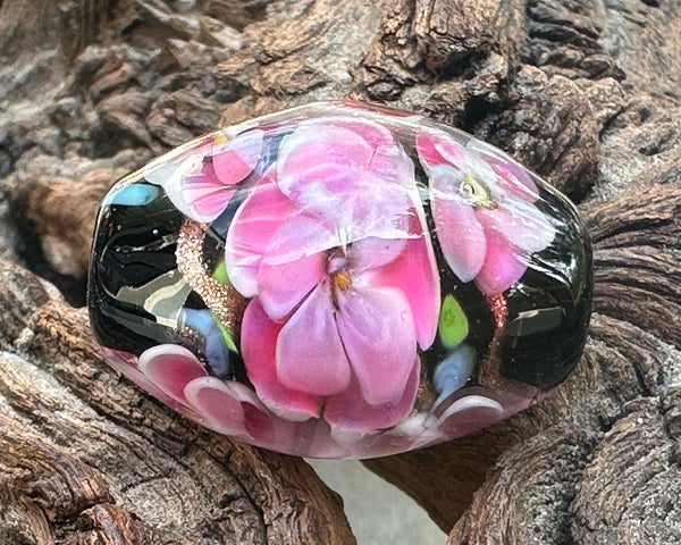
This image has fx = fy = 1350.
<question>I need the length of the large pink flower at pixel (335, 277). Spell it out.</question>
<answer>two centimetres</answer>
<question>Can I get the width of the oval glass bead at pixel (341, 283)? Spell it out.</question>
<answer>two centimetres</answer>
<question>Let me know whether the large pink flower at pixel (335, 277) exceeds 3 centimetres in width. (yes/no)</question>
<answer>no</answer>
